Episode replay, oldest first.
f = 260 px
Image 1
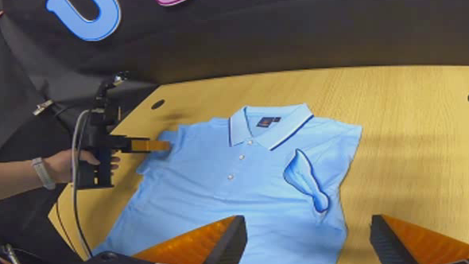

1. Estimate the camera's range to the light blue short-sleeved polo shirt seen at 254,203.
0.382 m.
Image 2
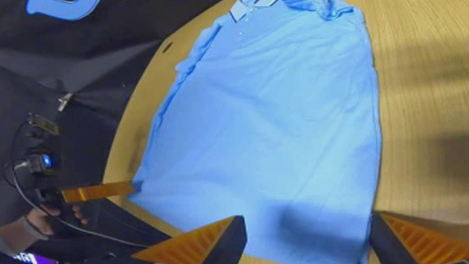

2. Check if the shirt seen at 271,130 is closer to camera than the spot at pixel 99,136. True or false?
True.
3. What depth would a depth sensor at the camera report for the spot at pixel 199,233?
0.128 m.
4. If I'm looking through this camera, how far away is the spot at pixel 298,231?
0.185 m.
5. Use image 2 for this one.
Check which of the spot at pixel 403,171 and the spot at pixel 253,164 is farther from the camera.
The spot at pixel 253,164.
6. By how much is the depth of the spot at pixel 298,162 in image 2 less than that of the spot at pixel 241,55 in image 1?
0.412 m.
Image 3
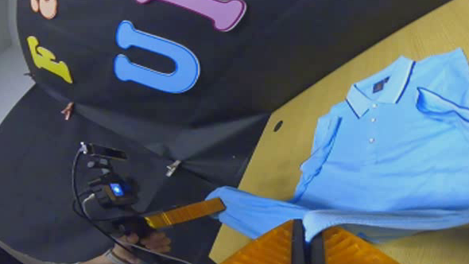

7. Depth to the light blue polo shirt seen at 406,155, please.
0.282 m.
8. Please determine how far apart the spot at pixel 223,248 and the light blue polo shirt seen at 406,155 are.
0.619 m.
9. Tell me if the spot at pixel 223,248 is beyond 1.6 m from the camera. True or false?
False.
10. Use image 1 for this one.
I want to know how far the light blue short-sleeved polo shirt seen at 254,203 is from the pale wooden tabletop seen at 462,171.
0.323 m.
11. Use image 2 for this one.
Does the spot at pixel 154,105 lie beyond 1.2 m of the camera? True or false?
False.
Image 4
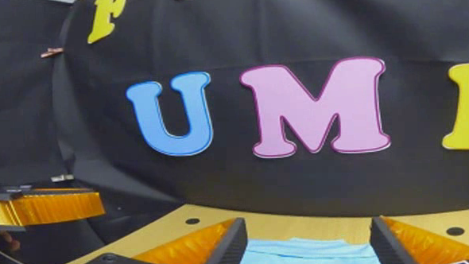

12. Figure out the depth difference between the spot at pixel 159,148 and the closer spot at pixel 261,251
0.151 m.
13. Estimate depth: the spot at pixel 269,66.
0.651 m.
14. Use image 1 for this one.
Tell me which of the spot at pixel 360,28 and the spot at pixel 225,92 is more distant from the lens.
The spot at pixel 225,92.
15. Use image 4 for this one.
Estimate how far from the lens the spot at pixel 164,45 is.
0.743 m.
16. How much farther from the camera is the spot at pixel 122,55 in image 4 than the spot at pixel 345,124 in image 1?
0.347 m.
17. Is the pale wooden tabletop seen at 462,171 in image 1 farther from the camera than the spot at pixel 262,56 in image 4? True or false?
False.
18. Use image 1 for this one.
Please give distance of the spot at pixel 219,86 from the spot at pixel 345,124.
0.440 m.
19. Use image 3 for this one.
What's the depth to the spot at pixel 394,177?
0.284 m.
